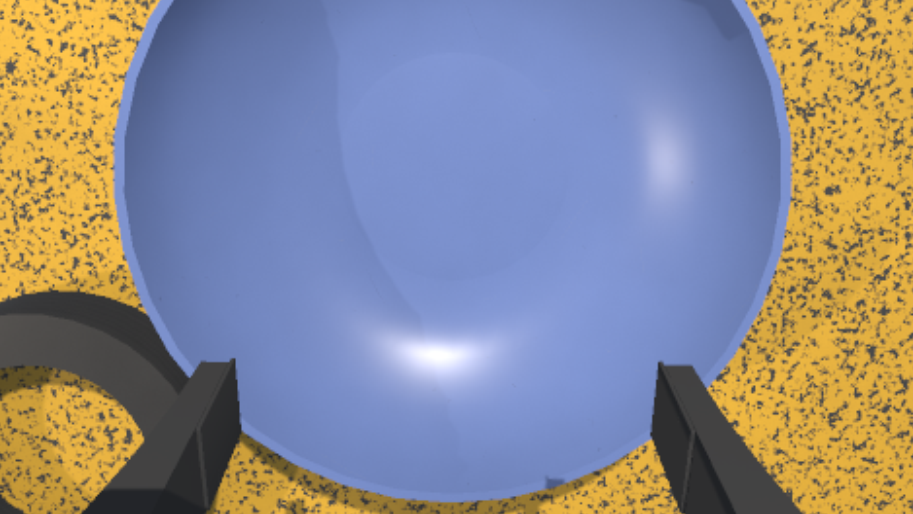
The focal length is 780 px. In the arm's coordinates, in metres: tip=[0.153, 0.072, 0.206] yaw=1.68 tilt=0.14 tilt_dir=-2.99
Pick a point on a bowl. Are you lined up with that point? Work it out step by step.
Bowl: pixel (452, 166)
Spot straight below the gripper: (451, 208)
Offset right in the image ≈ 0.000 m
Offset up in the image ≈ 0.015 m
Image right, in the arm's axes = (cos(yaw), sin(yaw)) = (cos(1.68), sin(1.68)) = (-0.109, 0.994)
Image up, in the arm's axes = (-sin(yaw), cos(yaw)) = (-0.994, -0.109)
Move = offset right × image right + offset up × image up = 0.000 × (-0.109, 0.994) + 0.015 × (-0.994, -0.109) = (-0.015, -0.002) m
Target = tip + move = (0.153, 0.072) + (-0.015, -0.002) = (0.138, 0.070) m
Length of the move = √((-0.015)² + (-0.002)²) = 0.015 m
Lined up (within 0.02 m)? 0.015 < 0.02, so yes
